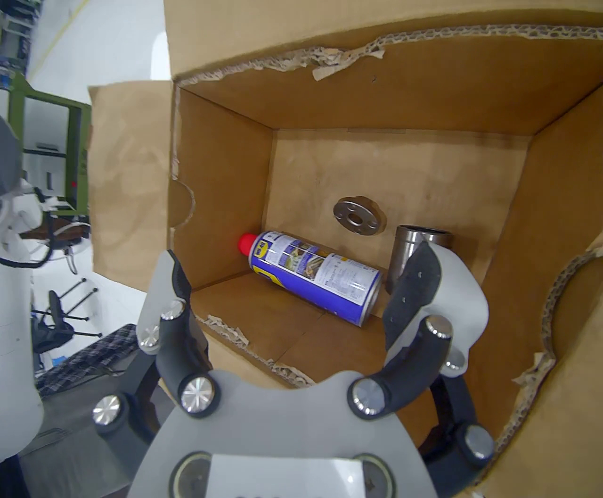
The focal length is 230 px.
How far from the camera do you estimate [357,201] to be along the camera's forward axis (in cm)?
25.3

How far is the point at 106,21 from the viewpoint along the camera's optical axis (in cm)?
176.5

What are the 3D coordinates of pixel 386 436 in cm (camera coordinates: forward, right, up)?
(5.1, 2.3, -4.7)

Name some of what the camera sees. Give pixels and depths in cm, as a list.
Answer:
- spray can (315, 277): 25.0 cm
- cardboard box (424, 93): 14.6 cm
- red cap (246, 242): 32.9 cm

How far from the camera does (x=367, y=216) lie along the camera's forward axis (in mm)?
246

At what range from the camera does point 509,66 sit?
3.81 inches

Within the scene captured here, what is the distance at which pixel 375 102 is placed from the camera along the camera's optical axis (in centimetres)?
17.6

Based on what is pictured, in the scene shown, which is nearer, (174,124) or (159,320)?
(159,320)

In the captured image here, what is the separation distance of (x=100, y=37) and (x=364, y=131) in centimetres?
299.1

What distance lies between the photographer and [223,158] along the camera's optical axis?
0.27 meters

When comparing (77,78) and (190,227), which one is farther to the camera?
(77,78)

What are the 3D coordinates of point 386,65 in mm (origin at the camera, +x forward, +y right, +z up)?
(123, 54, 102)

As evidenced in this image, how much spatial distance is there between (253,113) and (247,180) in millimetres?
86

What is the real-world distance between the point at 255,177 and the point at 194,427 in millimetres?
308

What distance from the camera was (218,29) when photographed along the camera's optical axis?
0.15 m

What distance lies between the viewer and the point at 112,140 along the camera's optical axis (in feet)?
0.78

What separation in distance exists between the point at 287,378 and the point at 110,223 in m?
0.27

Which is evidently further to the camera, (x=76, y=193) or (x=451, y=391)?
(x=76, y=193)
